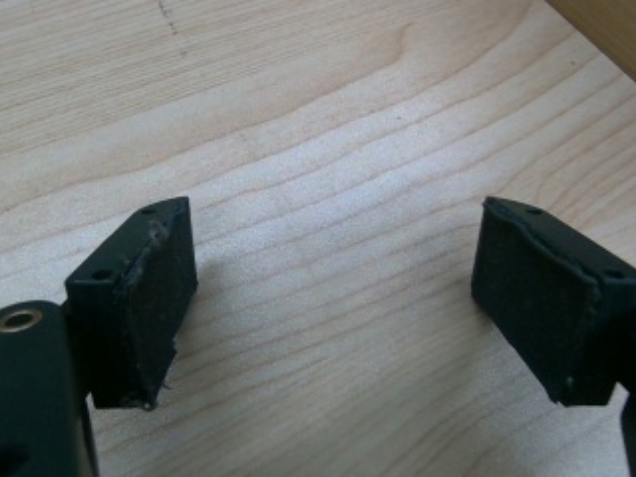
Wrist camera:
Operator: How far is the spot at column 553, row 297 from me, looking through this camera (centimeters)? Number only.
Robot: 7.3
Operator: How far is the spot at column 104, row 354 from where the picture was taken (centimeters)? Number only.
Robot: 6.5
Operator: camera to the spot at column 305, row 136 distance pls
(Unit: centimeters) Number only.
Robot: 12.2
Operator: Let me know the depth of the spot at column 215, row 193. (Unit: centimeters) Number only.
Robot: 11.2
